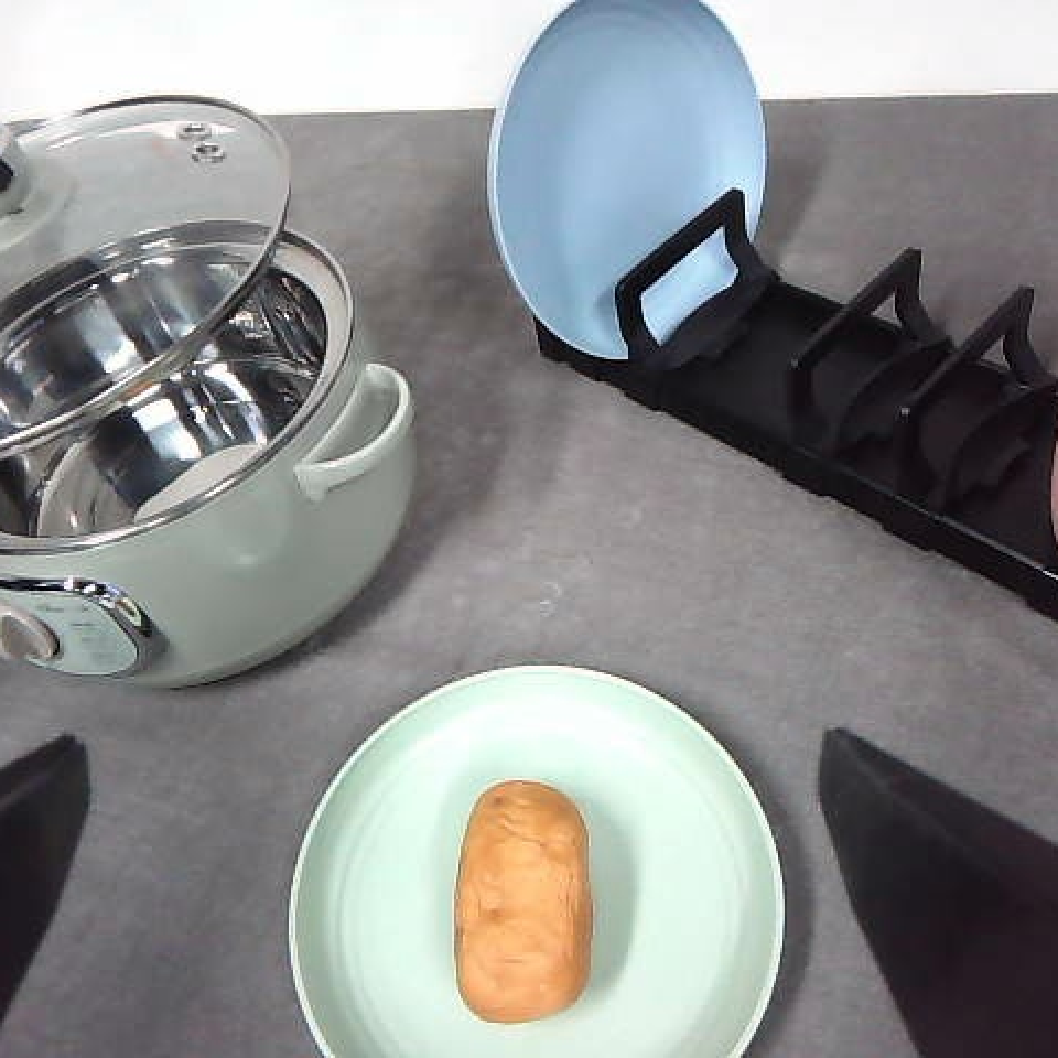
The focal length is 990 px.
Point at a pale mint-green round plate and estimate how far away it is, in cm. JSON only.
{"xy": [393, 884], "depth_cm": 43.4}
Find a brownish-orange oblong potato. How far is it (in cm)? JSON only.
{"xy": [523, 900], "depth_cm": 37.2}
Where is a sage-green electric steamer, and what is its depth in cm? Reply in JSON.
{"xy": [203, 574], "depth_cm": 45.3}
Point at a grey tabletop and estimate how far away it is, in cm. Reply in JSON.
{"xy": [611, 554], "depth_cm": 53.0}
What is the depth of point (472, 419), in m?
0.62
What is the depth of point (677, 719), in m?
0.44
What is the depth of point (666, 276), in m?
0.59
